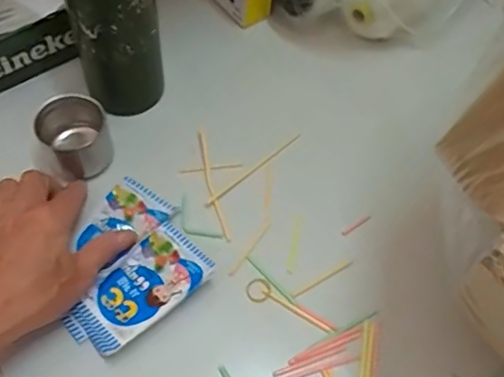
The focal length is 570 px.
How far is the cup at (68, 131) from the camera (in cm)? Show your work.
Edge pixels: (75, 93), (75, 178)
Physical span ≈ 7.6 cm
Apparent span = 178 − 93 = 85 px
Distance from the camera = focal length × physical span ÷ apparent span = 570 × 7.6 ÷ 85 = 51.0 cm
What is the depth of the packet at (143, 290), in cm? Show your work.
Edge pixels: (87, 336), (197, 247)
Physical span ≈ 11.4 cm
Apparent span = √((197 − 87)² + (336 − 247)²) = 141 px
Distance from the camera = focal length × physical span ÷ apparent span = 570 × 11.4 ÷ 141 = 46.1 cm
